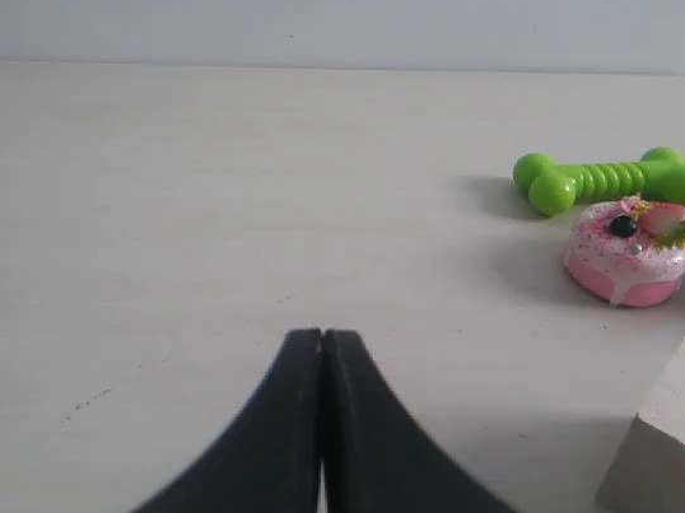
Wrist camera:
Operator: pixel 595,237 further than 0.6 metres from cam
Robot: no
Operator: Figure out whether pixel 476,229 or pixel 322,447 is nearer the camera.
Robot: pixel 322,447
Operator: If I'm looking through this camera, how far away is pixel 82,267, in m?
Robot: 0.396
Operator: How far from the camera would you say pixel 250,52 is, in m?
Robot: 0.648
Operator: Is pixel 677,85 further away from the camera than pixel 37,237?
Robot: yes
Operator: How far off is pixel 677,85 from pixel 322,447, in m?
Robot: 0.686
